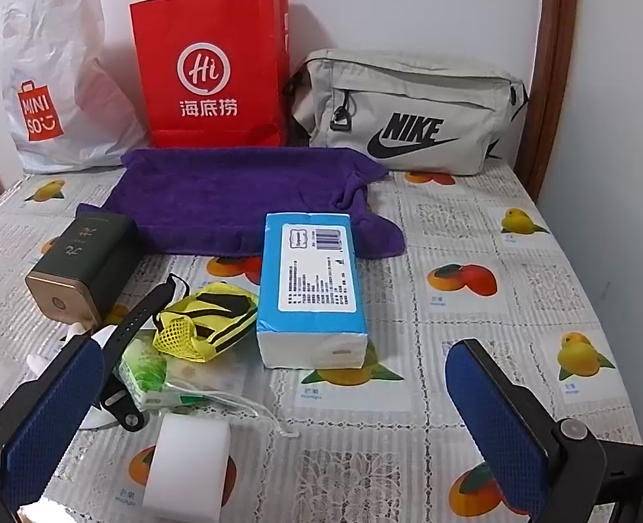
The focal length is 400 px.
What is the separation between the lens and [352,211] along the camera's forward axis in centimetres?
49.9

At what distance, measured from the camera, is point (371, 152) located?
603mm

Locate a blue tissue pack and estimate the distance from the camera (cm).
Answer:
[311,283], 34.9 cm

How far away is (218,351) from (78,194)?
0.424 m

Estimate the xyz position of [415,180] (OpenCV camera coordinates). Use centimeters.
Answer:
(14.9, -12.5, 61.4)

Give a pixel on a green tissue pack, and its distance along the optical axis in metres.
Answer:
(143, 368), 0.283 metres

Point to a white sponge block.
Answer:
(189, 467)

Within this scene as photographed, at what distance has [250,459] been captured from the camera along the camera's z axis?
0.284 metres

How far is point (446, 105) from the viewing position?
1.860 ft

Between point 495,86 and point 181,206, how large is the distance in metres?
0.522

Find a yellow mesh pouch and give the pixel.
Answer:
[208, 319]

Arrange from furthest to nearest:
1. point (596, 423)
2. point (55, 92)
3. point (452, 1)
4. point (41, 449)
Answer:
point (452, 1) → point (55, 92) → point (596, 423) → point (41, 449)

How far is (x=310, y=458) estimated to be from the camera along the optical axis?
28.8 centimetres

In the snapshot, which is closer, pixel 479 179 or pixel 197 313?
pixel 197 313

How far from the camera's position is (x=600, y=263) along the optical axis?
22.14 inches

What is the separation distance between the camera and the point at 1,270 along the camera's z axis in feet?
1.336

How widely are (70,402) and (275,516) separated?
228mm

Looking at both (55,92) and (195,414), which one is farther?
(55,92)

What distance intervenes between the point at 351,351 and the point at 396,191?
31.9 cm

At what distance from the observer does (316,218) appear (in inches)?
16.45

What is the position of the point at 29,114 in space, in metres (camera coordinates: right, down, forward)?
(-0.474, -0.232, 0.498)
